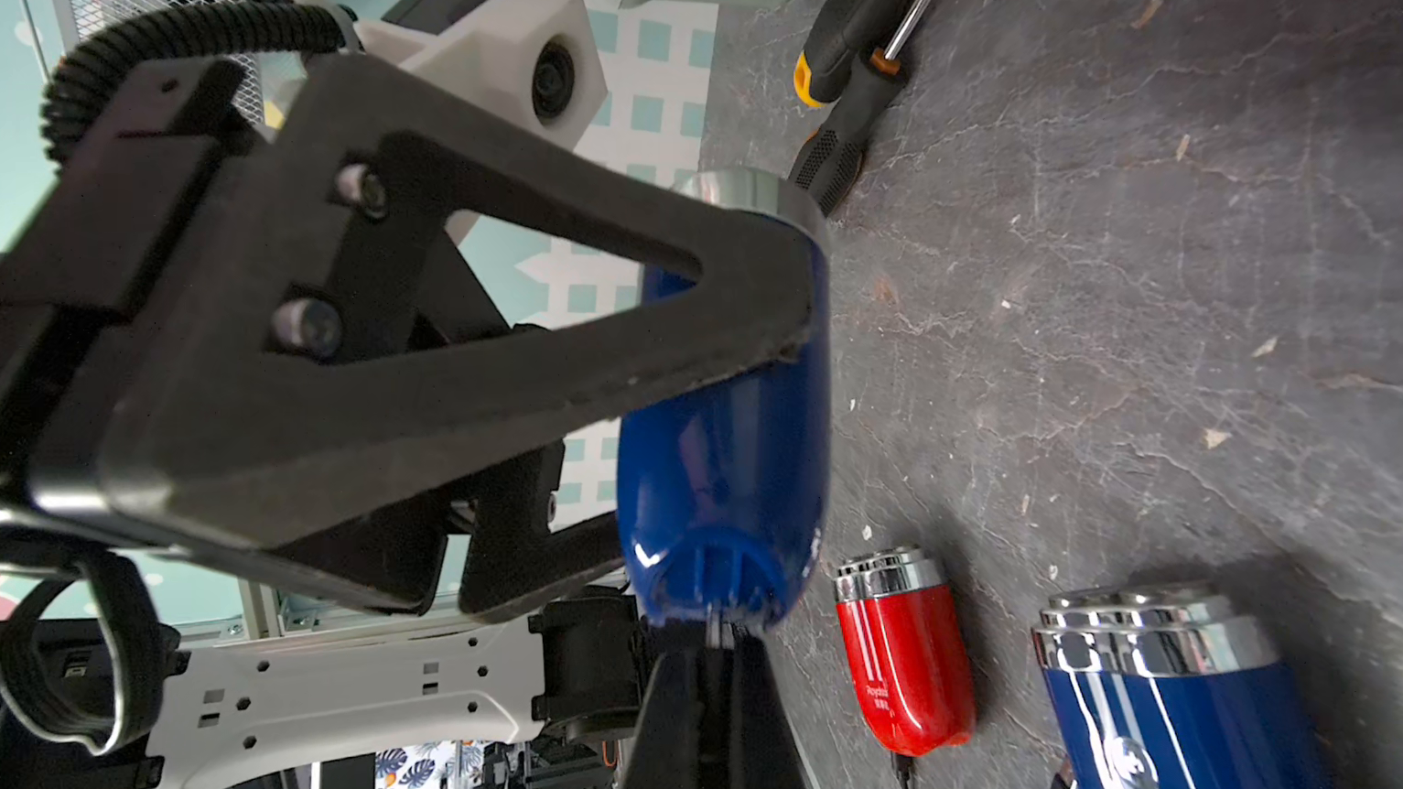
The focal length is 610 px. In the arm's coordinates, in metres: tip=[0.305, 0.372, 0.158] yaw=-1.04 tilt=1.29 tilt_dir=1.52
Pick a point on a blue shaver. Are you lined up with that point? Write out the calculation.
Blue shaver: pixel (1185, 727)
Where the gripper would land if lowered straight down: (1243, 622)
Offset right in the picture ~ -0.008 m
Offset up in the picture ~ -0.023 m
Picture right, in the arm's axes = (cos(yaw), sin(yaw)) = (cos(-1.04), sin(-1.04)) = (0.506, -0.862)
Picture up, in the arm's axes = (-sin(yaw), cos(yaw)) = (0.862, 0.506)
Move = offset right * picture right + offset up * picture up = -0.008 * (0.506, -0.862) + (-0.023) * (0.862, 0.506) = (-0.024, -0.005) m
New position = tip + move = (0.305, 0.372) + (-0.024, -0.005) = (0.281, 0.367) m
Length of the move = sqrt((-0.024)**2 + (-0.005)**2) = 0.025 m
Lined up (within 0.02 m)? 0.025 >= 0.02, so no
